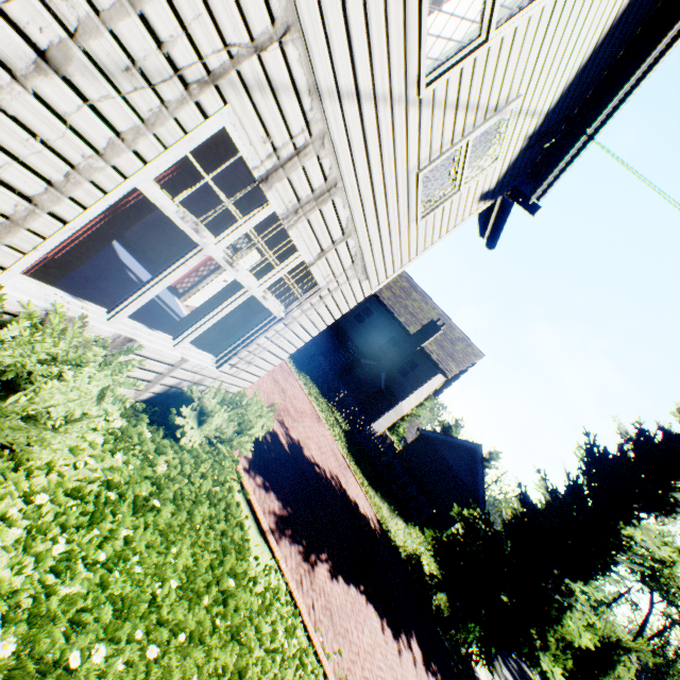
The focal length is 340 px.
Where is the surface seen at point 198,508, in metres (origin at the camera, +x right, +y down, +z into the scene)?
(-1.55, 1.84, 3.71)

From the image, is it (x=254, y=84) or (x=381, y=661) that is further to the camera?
(x=381, y=661)

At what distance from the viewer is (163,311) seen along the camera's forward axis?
703 centimetres

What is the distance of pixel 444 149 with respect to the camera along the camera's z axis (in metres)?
4.10

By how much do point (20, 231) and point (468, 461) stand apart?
22.8 meters

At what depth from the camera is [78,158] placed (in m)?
2.03

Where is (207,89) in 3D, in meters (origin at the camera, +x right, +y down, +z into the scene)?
(-0.84, -1.58, 2.15)

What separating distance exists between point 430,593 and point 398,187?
17786 mm

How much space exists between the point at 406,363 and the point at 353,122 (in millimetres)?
21577

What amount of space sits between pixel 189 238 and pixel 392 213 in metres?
5.92

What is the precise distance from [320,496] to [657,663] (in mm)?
47630

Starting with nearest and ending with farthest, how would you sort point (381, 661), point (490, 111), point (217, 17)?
point (217, 17), point (490, 111), point (381, 661)

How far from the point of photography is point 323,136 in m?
2.94

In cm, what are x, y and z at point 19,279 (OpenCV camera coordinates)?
(-248, -46, 263)

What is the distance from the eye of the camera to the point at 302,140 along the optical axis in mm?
2844

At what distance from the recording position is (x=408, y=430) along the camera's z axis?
67938 mm

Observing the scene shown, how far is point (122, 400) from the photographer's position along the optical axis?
120 inches

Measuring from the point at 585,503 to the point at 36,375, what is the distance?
19.8 meters

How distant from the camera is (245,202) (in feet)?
27.9

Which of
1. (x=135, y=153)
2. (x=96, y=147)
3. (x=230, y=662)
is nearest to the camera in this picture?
(x=96, y=147)

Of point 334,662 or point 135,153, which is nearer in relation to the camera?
point 135,153

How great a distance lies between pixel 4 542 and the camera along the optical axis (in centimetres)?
216

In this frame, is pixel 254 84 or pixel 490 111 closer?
pixel 254 84
